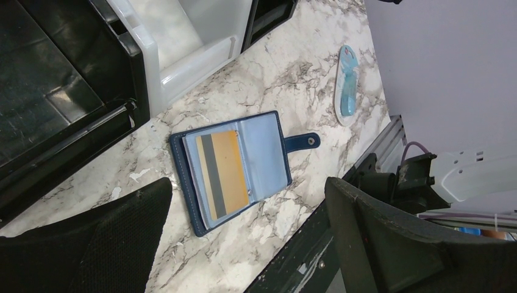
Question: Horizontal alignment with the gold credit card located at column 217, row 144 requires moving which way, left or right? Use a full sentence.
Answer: Compared with the jaws, the gold credit card located at column 217, row 144 is off to the left.

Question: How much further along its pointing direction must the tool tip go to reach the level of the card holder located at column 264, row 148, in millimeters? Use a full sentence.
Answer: To be level with the card holder located at column 264, row 148, the gripper must still advance 129 millimeters.

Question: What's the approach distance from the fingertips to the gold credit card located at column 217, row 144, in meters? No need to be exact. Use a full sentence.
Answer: The gold credit card located at column 217, row 144 lies ahead of the gripper tips, along the gripper axis, by 0.10 meters.

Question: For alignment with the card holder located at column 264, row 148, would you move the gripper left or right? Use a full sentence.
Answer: The card holder located at column 264, row 148 is positioned to the gripper's right.

